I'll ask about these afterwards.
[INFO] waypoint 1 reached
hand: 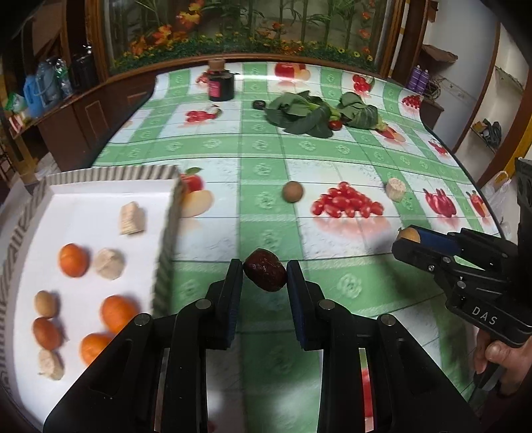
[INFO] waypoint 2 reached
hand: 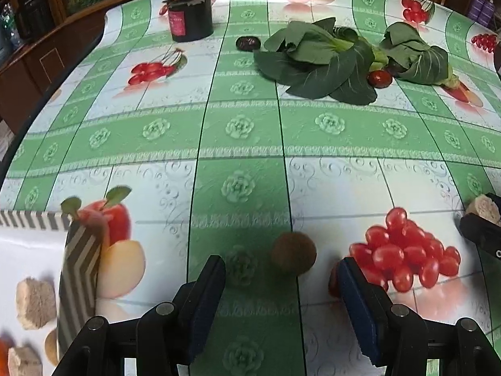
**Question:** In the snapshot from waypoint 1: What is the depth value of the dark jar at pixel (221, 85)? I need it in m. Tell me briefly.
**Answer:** Somewhere near 0.338 m.

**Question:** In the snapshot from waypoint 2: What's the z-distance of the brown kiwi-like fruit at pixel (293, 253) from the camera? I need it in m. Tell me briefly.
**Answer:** Close to 0.114 m.

